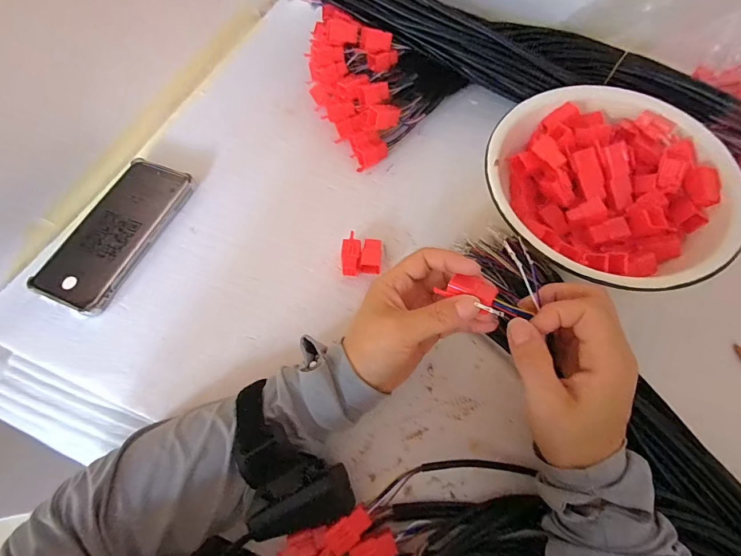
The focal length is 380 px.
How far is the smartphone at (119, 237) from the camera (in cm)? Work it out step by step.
Opposite edges: (175, 170), (58, 302)
Real size across the view ≈ 17.5 cm
Apparent size = √((175 − 58)² + (302 − 170)²) = 176 px
Depth = focal length × real size / apparent size = 380 × 17.5 / 176 = 37.8 cm
